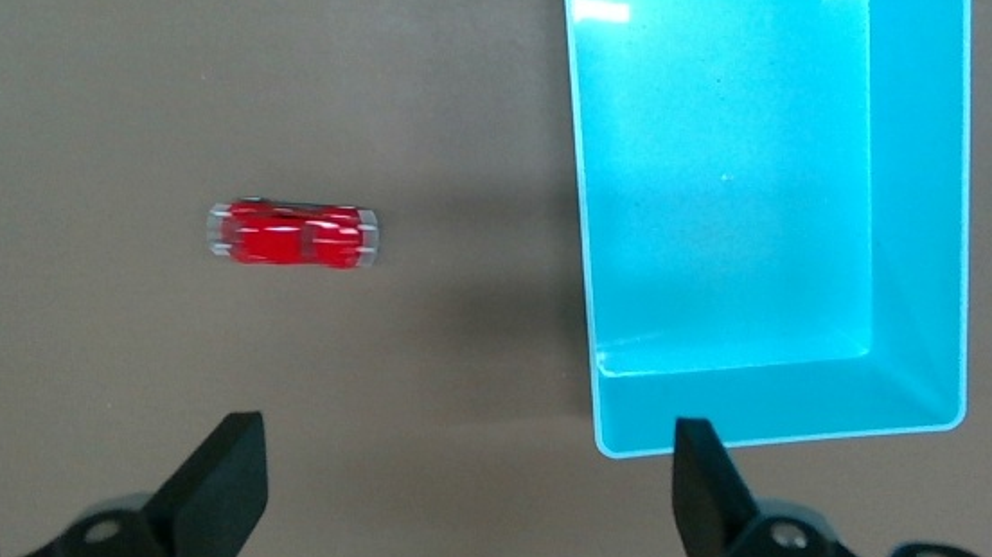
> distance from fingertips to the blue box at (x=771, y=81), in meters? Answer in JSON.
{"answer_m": 0.425}
